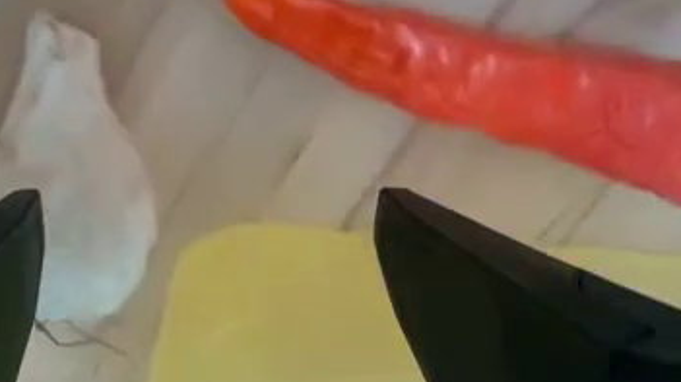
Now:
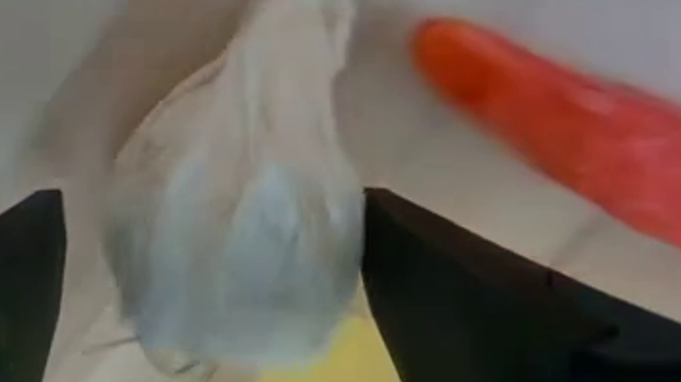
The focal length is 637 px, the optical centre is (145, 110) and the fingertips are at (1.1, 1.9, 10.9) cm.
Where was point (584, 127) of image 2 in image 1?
[375, 47]
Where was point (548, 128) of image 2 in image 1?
[350, 54]
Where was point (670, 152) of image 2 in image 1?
[448, 58]
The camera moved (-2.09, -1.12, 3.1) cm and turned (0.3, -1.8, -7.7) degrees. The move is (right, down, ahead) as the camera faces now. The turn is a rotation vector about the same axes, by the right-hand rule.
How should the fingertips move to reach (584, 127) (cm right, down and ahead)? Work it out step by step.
Same point in image 1: (375, 47)
Lens distortion: small
Corrected for the turn = (375, 47) rotated by (-0.3, 1.8, 7.7) degrees = (404, 83)
Disparity in x = 404 - 584 = -180 px
Pixels from centre = 404 - 145 = 259 px
Depth = (focal length * move right - pixels from centre * move ahead) / disparity = (637 * (-2.09) - 259 * 3.1) / (-180) = (-1331.33 - 802.9) / (-180) = -2134.23 / (-180) = 11.9 cm
Right of the camera = (x - centre x) * depth / focal length = (584 - 145) * 11.9 / 637 = 8.2 cm
Down from the camera = (y - centre y) * depth / focal length = (127 - 110) * 11.9 / 637 = 0.3 cm
Offset = (right, down, depth) - fingertips = (8.2, 0.3, 11.9) - (1.1, 1.9, 10.9) = (7.1, -1.6, 1.0) cm
Is that point where the fingertips would close? no
